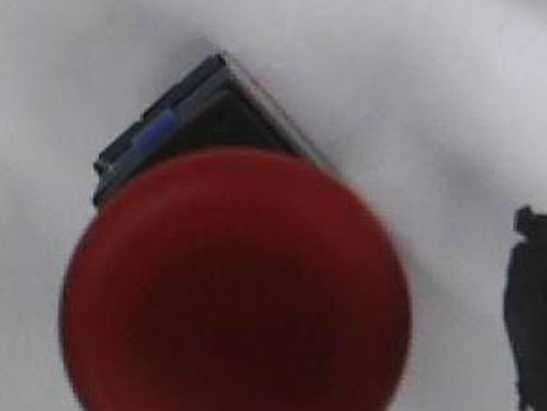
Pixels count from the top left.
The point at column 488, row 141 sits 6.9 inches from the camera.
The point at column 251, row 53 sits 6.6 inches from the camera.
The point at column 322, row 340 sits 4.0 inches from the camera.
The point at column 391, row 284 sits 4.0 inches from the camera.
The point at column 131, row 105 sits 6.6 inches from the camera.
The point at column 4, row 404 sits 7.2 inches from the camera.
